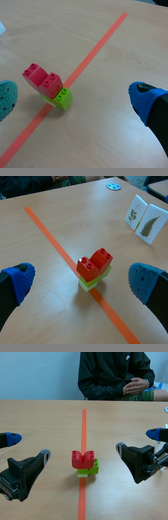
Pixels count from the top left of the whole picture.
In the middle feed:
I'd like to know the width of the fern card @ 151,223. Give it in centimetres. approx. 6.2 cm
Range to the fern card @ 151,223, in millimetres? approx. 410 mm
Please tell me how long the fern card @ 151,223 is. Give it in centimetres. approx. 10.0 cm
